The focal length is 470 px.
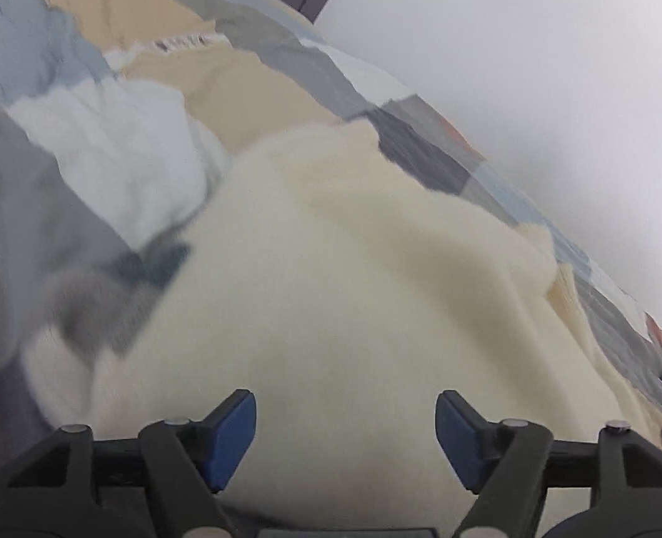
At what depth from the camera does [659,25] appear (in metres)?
0.86

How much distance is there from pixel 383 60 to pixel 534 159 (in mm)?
498

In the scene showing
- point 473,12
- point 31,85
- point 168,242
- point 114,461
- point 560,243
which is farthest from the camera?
point 473,12

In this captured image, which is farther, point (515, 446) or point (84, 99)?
point (84, 99)

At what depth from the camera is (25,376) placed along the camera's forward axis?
17.4 centimetres

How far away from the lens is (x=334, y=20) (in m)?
1.22

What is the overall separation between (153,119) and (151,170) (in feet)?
0.23

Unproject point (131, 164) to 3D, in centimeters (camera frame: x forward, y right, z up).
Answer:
(30.5, -14.1, 7.5)

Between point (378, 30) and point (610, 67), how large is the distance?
0.64 metres

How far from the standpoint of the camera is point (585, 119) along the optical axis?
105.6 cm

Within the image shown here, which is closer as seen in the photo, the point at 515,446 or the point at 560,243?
the point at 515,446

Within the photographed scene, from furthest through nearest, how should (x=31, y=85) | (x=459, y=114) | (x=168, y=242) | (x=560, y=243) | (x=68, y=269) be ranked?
(x=459, y=114) → (x=560, y=243) → (x=31, y=85) → (x=168, y=242) → (x=68, y=269)

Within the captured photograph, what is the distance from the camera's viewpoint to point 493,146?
3.922ft

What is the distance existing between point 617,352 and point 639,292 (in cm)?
77.3

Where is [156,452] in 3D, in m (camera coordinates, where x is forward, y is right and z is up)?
(0.085, -0.035, -0.036)

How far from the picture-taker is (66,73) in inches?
13.45

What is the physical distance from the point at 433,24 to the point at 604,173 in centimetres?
60.7

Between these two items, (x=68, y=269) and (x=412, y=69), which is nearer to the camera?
(x=68, y=269)

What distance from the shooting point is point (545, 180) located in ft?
3.83

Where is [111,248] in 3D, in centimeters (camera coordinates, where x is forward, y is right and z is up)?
(24.8, -12.6, 1.3)

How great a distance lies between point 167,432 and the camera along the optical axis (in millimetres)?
94

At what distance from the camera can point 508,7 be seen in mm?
1021

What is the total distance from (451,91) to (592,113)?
0.39 m
